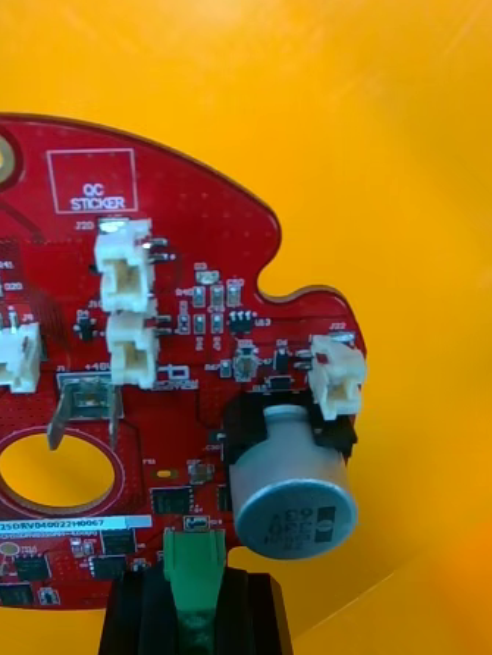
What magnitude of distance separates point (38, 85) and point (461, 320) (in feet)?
0.46

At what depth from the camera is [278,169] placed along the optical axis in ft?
0.54

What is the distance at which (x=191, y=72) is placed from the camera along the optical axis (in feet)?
0.51

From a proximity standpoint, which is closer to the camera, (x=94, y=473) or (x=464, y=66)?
(x=464, y=66)

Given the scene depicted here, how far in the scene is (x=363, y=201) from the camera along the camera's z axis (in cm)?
16.7

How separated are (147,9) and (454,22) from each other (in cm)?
8.0

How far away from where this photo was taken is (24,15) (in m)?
0.15

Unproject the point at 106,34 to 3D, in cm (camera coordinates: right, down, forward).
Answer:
(-3.7, -7.9, 15.1)

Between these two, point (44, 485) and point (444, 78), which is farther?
point (44, 485)

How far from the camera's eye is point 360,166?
0.16 m

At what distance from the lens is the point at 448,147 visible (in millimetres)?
163

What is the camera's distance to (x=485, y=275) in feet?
0.57

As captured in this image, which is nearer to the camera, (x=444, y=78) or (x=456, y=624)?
(x=444, y=78)

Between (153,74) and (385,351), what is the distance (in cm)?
10.6

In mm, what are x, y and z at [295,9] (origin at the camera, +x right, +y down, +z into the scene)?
(13, -83, 150)

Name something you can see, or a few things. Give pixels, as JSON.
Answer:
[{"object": "round red circuit board", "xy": [56, 307]}]

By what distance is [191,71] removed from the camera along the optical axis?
0.15 meters

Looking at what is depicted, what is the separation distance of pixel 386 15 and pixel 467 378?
0.11 metres
